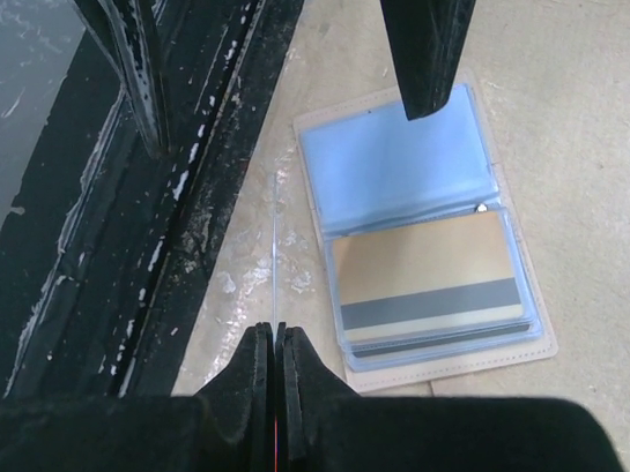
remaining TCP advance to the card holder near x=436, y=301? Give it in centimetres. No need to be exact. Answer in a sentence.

Along the gripper's pointing direction, the card holder near x=436, y=301 lies ahead of the fingertips by 7 cm.

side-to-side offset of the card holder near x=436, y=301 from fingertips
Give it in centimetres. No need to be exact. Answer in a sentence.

The lateral offset of the card holder near x=436, y=301 from the gripper fingertips is 8 cm right.

